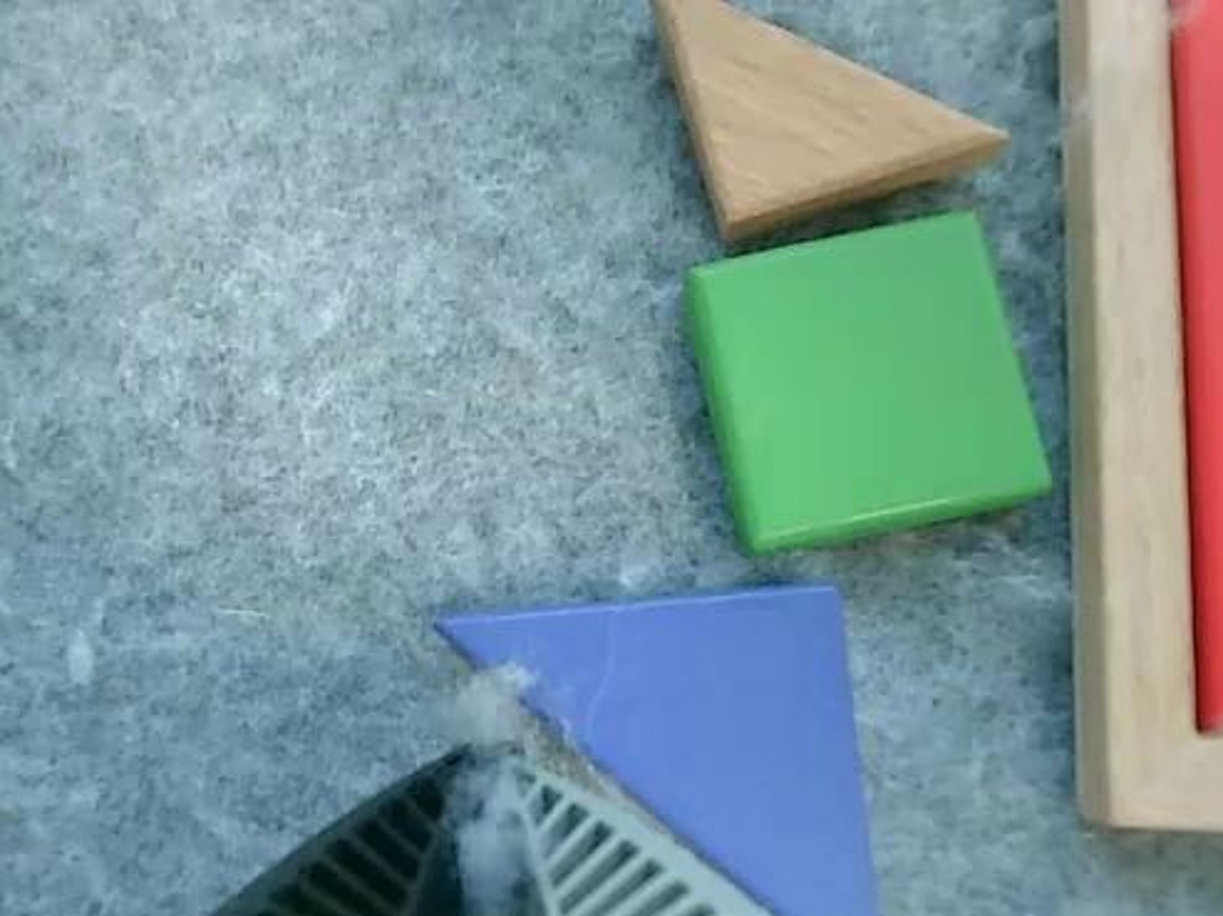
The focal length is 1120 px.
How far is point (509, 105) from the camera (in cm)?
14.7
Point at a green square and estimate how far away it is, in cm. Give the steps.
Location: (864, 378)
Opposite edges: (710, 417), (1016, 350)
Size in the image = √((1016 - 710)² + (417 - 350)²) = 313 px
Real size ≈ 3.6 cm
Distance from the camera = focal length × real size / size in the image = 1120 × 3.6 / 313 = 12.9 cm
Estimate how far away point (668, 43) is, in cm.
13.9
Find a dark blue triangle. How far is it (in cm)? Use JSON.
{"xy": [710, 731], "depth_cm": 12.7}
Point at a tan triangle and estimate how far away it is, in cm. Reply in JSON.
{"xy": [809, 120], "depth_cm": 13.4}
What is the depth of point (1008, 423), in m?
0.13
